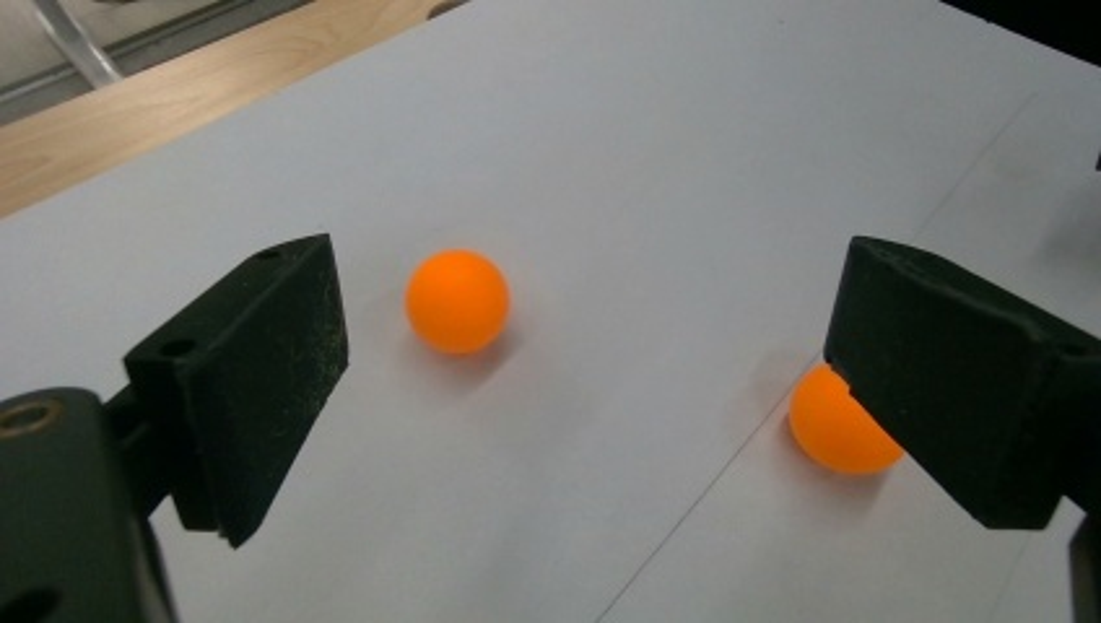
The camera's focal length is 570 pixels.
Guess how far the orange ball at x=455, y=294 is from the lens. 20.3 cm
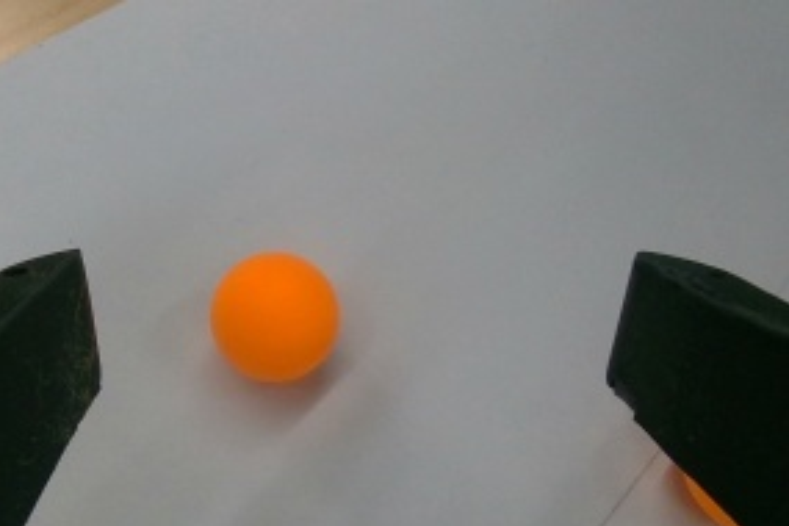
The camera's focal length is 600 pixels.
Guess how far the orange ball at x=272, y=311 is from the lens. 17.2 cm
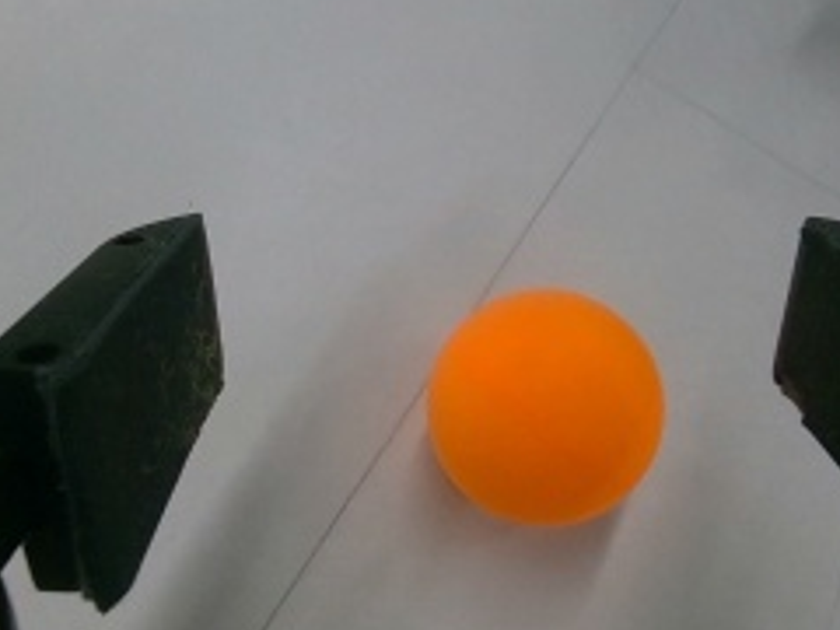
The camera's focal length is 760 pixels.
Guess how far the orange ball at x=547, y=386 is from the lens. 11.4 cm
